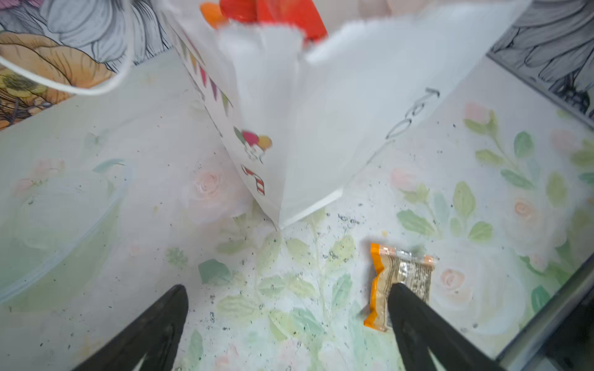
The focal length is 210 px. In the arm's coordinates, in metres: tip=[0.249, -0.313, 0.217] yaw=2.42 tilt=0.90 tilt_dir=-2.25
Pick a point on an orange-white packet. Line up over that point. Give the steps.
Orange-white packet: at (399, 267)
Going straight down, the gripper lands at: (294, 287)
Offset right in the picture ~ 0.130 m
Offset up in the picture ~ 0.021 m
Picture right, in the arm's axes = (cos(yaw), sin(yaw)) = (cos(2.42), sin(2.42)) = (-0.751, 0.661)
Picture up, in the arm's axes = (-sin(yaw), cos(yaw)) = (-0.661, -0.751)
Move = offset right * picture right + offset up * picture up = 0.130 * (-0.751, 0.661) + 0.021 * (-0.661, -0.751) = (-0.112, 0.070) m
Target = tip + move = (0.249, -0.313) + (-0.112, 0.070) = (0.137, -0.243) m
Length of the move = sqrt((-0.112)**2 + 0.070**2) = 0.132 m
Lined up to begin with (within 0.02 m)? 0.132 >= 0.02, so no
